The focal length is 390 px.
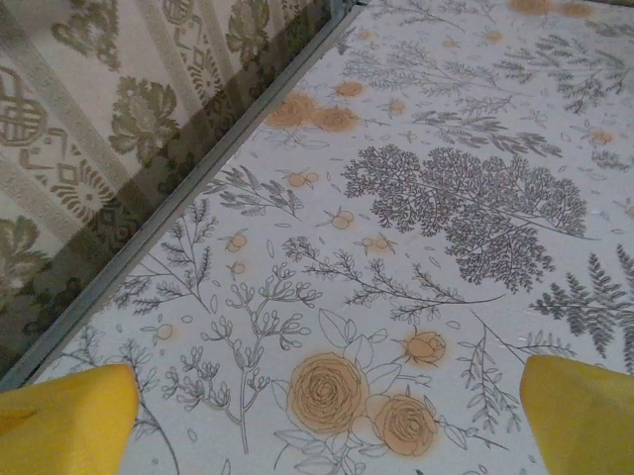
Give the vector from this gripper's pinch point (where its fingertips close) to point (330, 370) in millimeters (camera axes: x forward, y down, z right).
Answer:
(108, 35, 3)

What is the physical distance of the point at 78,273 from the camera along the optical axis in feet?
0.938

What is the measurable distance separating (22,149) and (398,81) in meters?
0.276

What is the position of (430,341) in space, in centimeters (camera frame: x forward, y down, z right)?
(20.5, 5.5, 5.8)

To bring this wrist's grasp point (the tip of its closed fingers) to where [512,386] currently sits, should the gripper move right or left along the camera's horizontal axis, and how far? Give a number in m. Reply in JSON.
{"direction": "right", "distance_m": 0.093}

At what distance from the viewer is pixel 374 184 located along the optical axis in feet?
0.878

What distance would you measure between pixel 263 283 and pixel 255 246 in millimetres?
27

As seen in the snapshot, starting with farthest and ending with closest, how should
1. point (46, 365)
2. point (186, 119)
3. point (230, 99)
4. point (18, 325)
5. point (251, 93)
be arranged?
point (251, 93) > point (230, 99) > point (186, 119) > point (18, 325) > point (46, 365)

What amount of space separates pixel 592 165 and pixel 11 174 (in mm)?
369

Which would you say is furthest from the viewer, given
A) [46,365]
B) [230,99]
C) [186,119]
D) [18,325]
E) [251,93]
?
[251,93]

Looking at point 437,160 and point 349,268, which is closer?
point 349,268

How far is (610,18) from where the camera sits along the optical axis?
1.150ft

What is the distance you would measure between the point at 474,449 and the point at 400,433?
33 mm

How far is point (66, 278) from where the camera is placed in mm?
278

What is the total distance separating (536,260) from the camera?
0.225 meters

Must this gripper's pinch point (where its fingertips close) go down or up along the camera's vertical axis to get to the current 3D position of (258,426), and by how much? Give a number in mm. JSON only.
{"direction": "down", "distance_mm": 59}

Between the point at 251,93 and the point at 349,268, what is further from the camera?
the point at 251,93

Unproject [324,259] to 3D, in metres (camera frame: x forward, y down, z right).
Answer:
(0.238, 0.013, 0.002)

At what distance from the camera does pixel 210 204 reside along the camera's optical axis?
0.271 metres

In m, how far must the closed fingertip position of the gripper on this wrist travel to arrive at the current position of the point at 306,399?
0.112

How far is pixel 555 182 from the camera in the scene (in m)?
0.255

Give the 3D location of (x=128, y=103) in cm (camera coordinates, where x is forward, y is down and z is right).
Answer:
(27.7, -9.7, -13.9)

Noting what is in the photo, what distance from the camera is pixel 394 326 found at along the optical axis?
211mm

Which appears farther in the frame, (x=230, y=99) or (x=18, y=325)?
(x=230, y=99)

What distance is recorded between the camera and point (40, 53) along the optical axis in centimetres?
21.6

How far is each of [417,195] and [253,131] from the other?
0.470 ft

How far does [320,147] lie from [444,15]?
0.701ft
